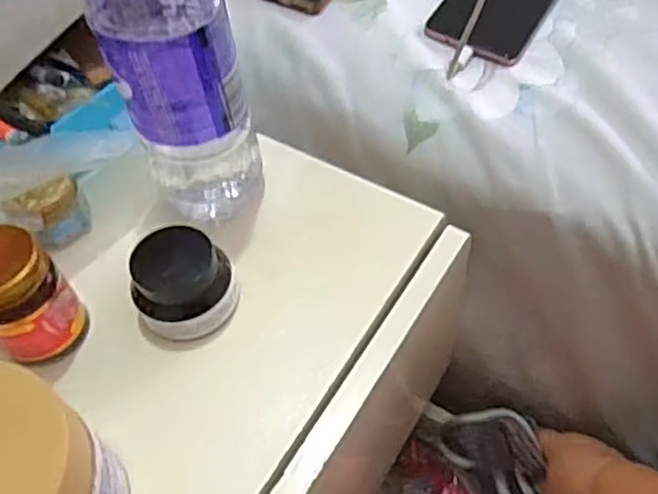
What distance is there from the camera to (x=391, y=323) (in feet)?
1.253

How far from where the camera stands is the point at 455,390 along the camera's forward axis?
0.591 m

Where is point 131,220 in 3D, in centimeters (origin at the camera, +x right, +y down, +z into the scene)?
(-11.8, -1.7, 43.7)

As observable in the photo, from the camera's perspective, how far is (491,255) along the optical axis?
478 mm

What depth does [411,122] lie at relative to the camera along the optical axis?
452mm

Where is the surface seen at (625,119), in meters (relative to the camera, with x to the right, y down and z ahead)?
(0.200, -0.086, 0.427)

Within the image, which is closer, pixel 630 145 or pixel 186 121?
pixel 186 121

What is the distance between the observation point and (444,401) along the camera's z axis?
0.596 metres

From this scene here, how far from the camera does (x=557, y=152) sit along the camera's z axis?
0.424 m

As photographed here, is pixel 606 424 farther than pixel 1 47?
Yes

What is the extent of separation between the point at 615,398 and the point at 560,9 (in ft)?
1.003

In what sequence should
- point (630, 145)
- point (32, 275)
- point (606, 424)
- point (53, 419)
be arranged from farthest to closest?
point (606, 424)
point (630, 145)
point (32, 275)
point (53, 419)

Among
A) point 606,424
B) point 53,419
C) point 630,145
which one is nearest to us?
point 53,419

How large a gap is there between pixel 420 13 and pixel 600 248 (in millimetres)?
220

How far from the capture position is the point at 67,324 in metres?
0.370

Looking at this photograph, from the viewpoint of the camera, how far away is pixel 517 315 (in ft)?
1.668

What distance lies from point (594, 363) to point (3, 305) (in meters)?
0.385

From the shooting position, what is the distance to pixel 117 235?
0.431m

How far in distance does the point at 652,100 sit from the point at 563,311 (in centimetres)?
16.2

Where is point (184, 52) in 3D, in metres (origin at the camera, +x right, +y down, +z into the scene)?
(-0.066, -0.093, 0.332)

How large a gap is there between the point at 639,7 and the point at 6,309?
0.464m

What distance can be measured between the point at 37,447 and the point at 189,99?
0.566 feet

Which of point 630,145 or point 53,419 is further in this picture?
point 630,145
